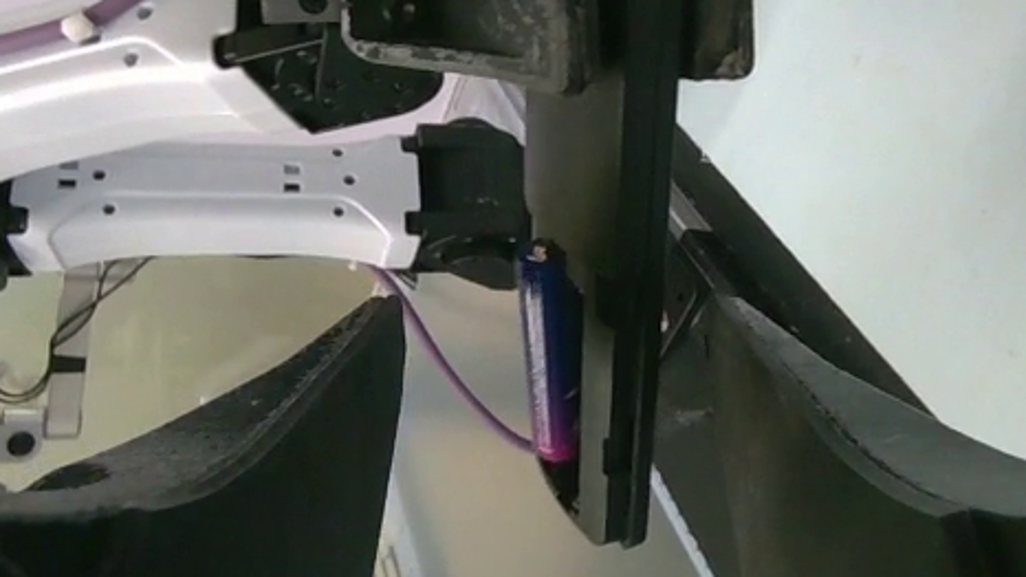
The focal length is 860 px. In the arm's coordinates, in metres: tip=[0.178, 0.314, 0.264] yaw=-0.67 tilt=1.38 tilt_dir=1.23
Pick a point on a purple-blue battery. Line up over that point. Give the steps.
Purple-blue battery: at (549, 300)
Spot straight below the gripper: (555, 305)
Offset right in the image ≈ 0.004 m
Offset up in the image ≈ 0.000 m
Image right, in the arm's axes = (cos(yaw), sin(yaw)) = (cos(-0.67), sin(-0.67)) = (0.784, -0.621)
Image up, in the arm's axes = (-sin(yaw), cos(yaw)) = (0.621, 0.784)
Move = offset right × image right + offset up × image up = 0.004 × (0.784, -0.621) + 0.000 × (0.621, 0.784) = (0.003, -0.002) m
Target = tip + move = (0.178, 0.314) + (0.003, -0.002) = (0.181, 0.312) m
Distance to move = √(0.003² + (-0.002)²) = 0.004 m
Already lined up (within 0.02 m)? 0.004 < 0.02, so yes
